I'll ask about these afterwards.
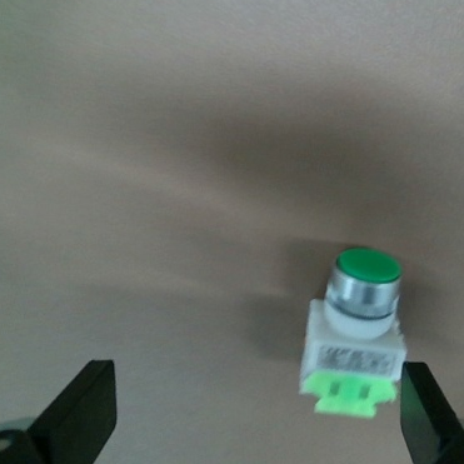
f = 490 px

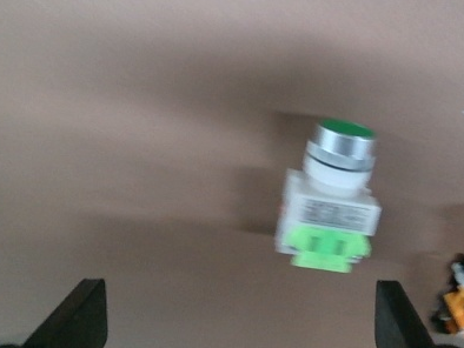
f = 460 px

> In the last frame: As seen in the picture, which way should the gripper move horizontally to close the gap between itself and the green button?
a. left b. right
b
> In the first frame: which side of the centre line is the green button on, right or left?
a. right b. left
a
